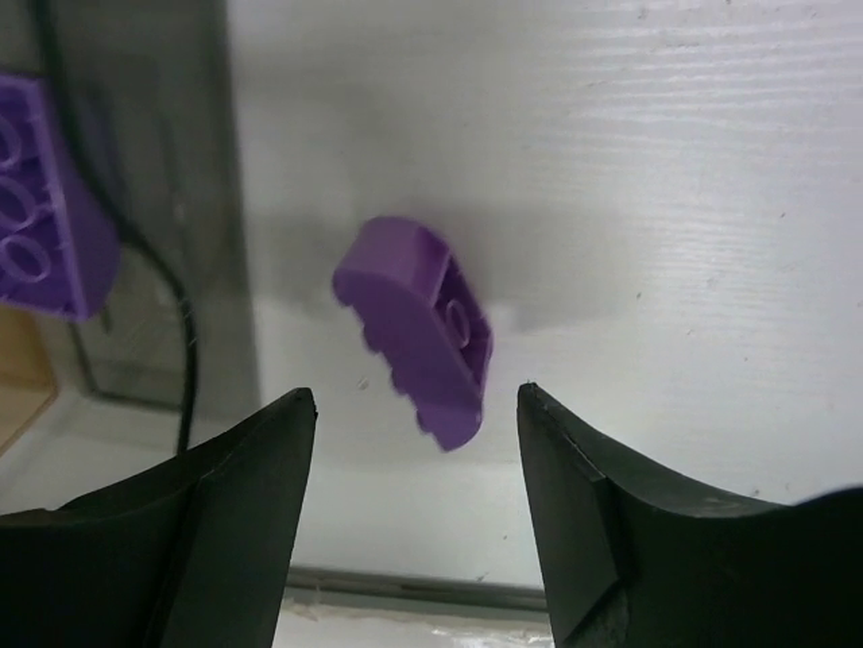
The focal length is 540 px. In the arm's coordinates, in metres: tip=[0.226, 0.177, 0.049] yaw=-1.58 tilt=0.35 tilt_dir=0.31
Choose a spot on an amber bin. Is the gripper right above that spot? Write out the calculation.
Amber bin: pixel (28, 385)
Where the gripper would land: (415, 396)
Offset right in the picture ≈ -0.154 m
Offset up in the picture ≈ -0.025 m, after correcting for the viewing angle (in raw pixels, the point is above the landing spot)
Picture right, in the arm's axes = (cos(yaw), sin(yaw)) = (cos(-1.58), sin(-1.58)) = (-0.009, -1.000)
Picture up, in the arm's axes = (-sin(yaw), cos(yaw)) = (1.000, -0.009)
Move = offset right × picture right + offset up × picture up = -0.154 × (-0.009, -1.000) + (-0.025) × (1.000, -0.009) = (-0.024, 0.154) m
Target = tip + move = (0.226, 0.177) + (-0.024, 0.154) = (0.202, 0.331) m
Length of the move = √((-0.024)² + 0.154²) = 0.156 m
Lined up (within 0.02 m)? 0.156 ≥ 0.02, so no
